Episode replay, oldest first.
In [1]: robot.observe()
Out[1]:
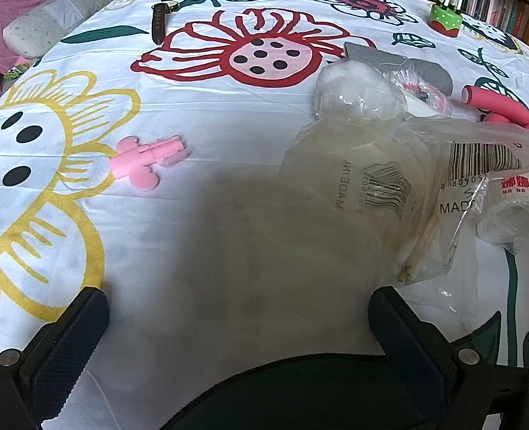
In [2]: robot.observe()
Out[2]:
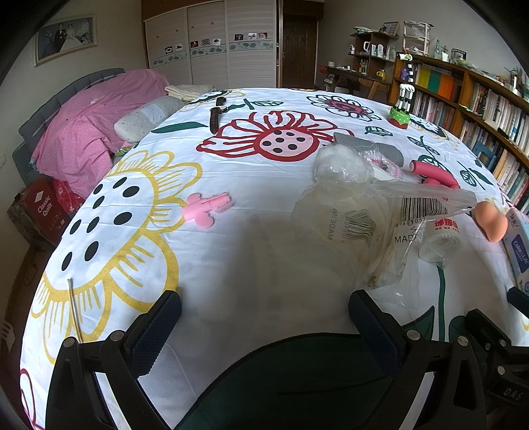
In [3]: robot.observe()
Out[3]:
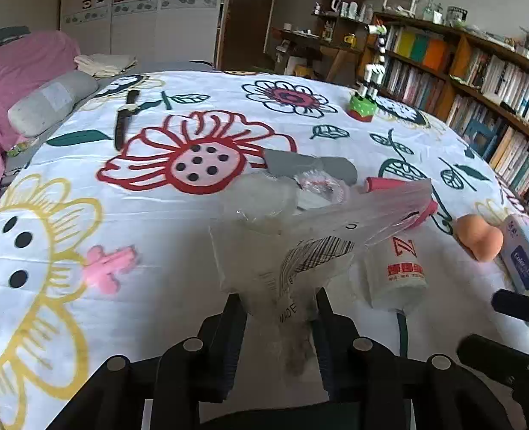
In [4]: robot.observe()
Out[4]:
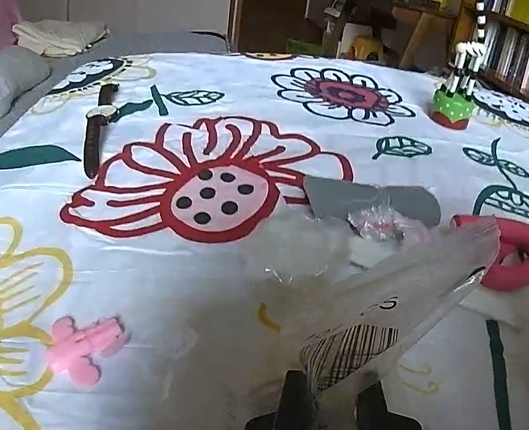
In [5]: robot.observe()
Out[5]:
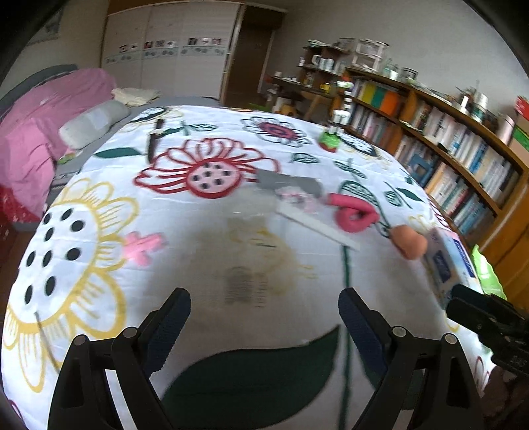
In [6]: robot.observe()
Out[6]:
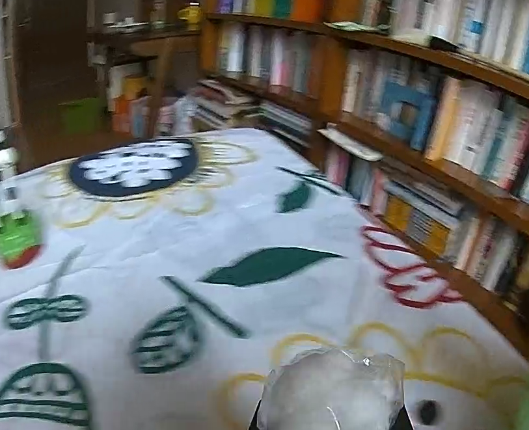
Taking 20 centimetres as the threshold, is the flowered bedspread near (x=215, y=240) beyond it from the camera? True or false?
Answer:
True
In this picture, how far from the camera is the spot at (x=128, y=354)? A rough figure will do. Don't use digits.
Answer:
Twenty-three centimetres
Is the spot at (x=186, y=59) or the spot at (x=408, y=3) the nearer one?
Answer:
The spot at (x=408, y=3)
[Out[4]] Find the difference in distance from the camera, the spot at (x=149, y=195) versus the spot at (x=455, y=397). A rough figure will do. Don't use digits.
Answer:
Eleven centimetres
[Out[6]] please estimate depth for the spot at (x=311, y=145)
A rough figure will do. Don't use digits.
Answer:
One hundred twenty-one centimetres
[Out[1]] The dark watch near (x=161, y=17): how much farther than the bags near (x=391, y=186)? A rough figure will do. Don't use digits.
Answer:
Eleven centimetres
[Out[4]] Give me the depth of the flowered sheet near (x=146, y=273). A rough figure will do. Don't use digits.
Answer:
Twenty-one centimetres
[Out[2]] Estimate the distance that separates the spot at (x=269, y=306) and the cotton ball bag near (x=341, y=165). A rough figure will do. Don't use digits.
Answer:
Eleven centimetres
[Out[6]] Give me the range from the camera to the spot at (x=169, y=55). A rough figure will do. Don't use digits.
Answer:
One hundred sixty-three centimetres
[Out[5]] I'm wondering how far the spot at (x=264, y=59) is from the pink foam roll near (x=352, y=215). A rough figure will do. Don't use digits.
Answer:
Five hundred twenty-one centimetres
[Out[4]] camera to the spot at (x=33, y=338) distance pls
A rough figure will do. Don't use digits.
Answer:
Eighteen centimetres
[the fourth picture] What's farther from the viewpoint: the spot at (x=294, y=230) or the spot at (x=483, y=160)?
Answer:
The spot at (x=483, y=160)
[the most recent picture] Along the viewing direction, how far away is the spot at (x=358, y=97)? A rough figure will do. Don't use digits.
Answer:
One hundred nine centimetres
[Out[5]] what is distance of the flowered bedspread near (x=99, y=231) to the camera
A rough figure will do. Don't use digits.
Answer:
Sixteen centimetres
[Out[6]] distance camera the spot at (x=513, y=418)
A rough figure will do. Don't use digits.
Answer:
Twenty centimetres
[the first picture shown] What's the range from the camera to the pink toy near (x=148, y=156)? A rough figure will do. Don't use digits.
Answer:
Fifteen centimetres
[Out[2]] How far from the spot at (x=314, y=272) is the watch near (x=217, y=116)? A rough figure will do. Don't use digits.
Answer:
Twenty-six centimetres
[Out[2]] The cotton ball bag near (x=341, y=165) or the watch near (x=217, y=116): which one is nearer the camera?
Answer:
The cotton ball bag
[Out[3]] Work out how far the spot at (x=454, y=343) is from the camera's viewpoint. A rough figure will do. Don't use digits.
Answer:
Fourteen centimetres
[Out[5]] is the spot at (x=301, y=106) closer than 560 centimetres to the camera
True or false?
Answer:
True
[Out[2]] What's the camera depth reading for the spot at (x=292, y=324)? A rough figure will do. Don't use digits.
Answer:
Ten centimetres
